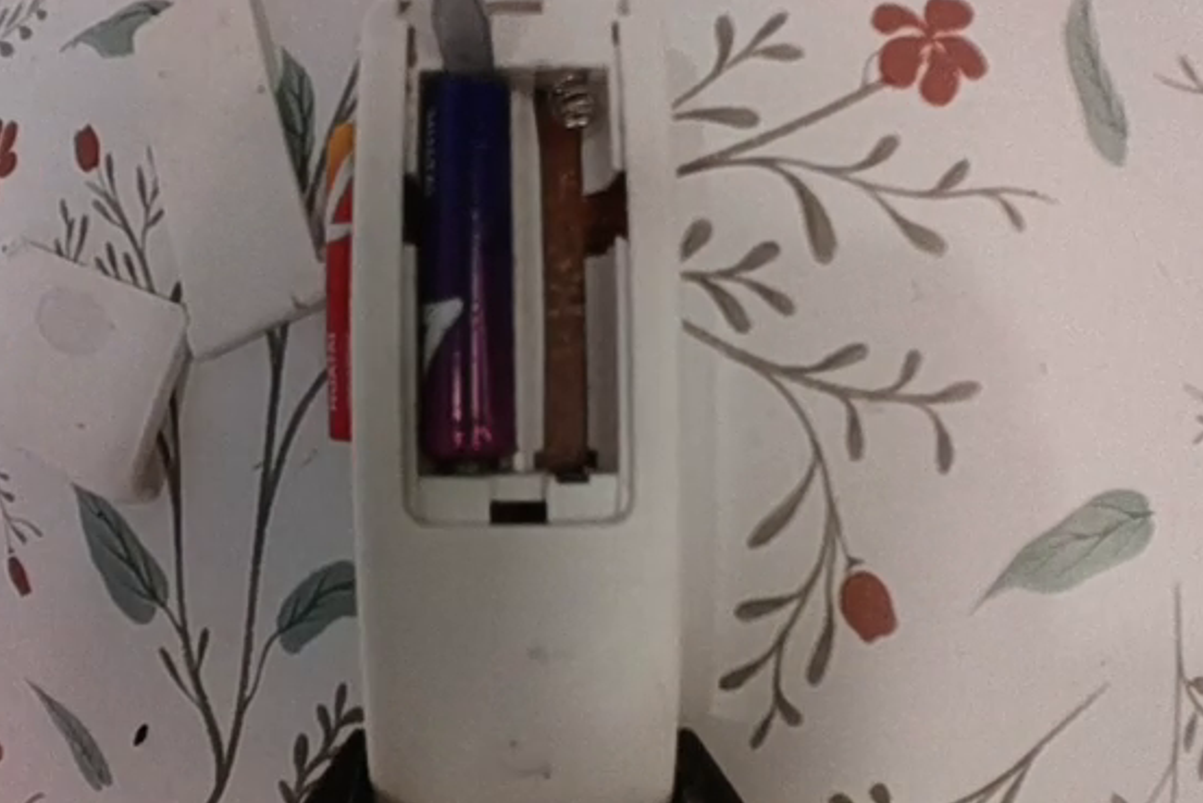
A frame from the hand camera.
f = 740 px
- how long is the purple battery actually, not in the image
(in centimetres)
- Around 4.3 cm.
